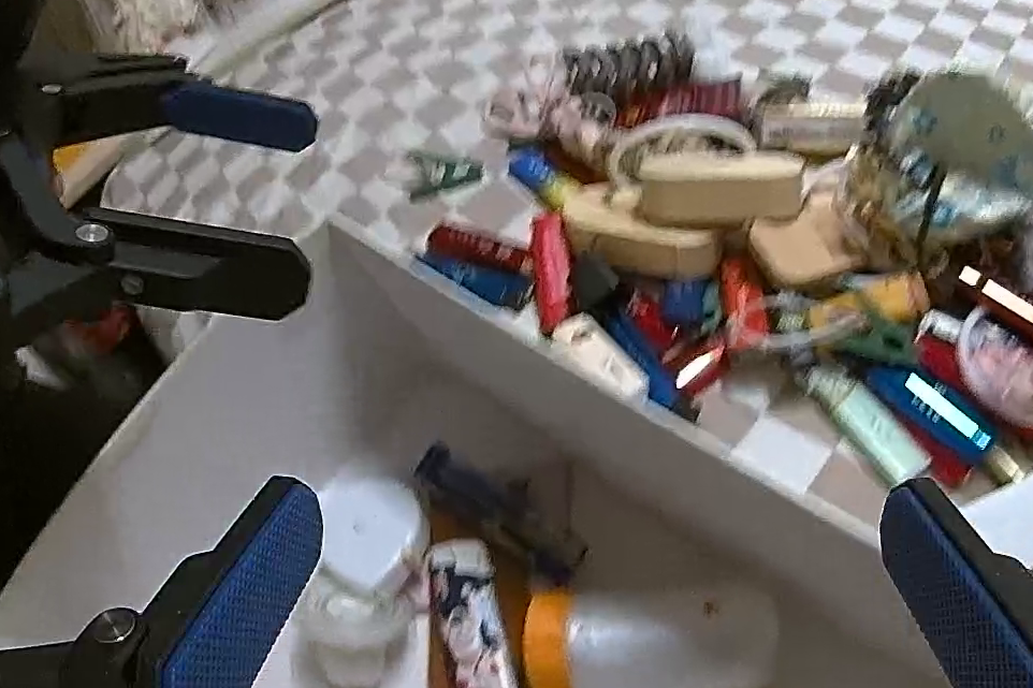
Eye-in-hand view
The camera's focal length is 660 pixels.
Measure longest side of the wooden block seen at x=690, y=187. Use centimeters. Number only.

8.3

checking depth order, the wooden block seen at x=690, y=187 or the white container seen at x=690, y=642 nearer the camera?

white container

